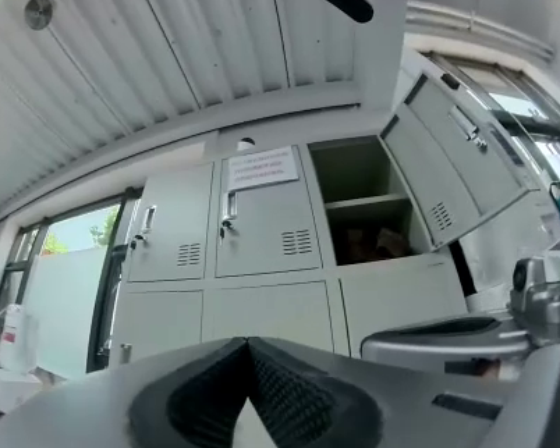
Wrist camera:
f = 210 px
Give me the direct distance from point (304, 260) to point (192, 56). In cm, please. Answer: approximately 154.4 centimetres
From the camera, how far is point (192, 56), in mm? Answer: approximately 1156 millimetres
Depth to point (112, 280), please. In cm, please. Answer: approximately 130.9 centimetres
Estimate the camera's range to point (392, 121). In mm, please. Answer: approximately 613 millimetres
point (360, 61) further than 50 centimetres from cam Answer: yes
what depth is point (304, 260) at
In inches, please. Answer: approximately 19.1 inches
